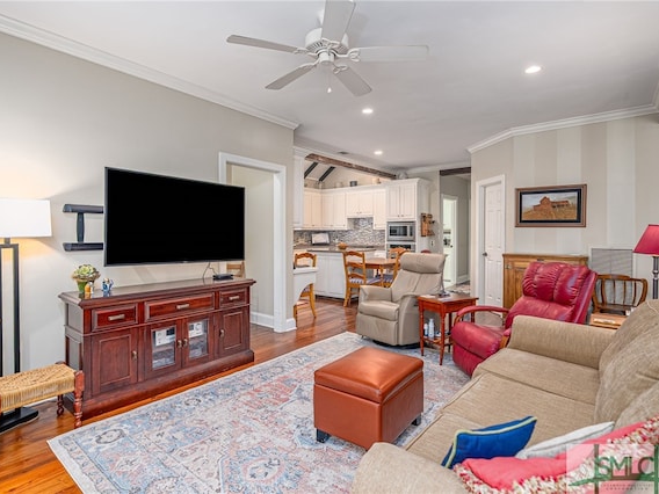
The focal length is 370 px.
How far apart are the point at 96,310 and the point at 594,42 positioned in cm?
422

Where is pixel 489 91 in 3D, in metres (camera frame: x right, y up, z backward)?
(1.63, 1.60, -3.87)

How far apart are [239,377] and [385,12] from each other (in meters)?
3.06

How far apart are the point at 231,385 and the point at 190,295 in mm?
843

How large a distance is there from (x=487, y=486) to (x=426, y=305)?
300 cm

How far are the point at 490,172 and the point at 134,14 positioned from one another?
5274 millimetres

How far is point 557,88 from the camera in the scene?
3868 mm

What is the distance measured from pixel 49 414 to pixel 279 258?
278 centimetres

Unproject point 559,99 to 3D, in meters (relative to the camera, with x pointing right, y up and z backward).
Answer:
(2.52, 1.63, -4.18)

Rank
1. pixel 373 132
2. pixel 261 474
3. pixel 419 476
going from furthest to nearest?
pixel 373 132
pixel 261 474
pixel 419 476

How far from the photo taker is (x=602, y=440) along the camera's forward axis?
87 cm

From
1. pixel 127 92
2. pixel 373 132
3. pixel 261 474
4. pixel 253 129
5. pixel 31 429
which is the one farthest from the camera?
pixel 373 132

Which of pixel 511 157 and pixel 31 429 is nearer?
pixel 31 429

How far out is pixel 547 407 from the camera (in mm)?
1835

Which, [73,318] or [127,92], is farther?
[127,92]

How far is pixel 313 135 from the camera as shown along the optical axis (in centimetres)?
549

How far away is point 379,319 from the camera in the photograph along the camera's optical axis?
13.8 ft

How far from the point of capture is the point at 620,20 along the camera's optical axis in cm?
263

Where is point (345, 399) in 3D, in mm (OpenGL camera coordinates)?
(87, -875, -2129)

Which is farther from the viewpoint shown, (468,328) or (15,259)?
(468,328)

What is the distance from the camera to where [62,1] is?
2277 millimetres

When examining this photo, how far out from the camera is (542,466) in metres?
0.86

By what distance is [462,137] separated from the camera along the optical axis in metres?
5.74
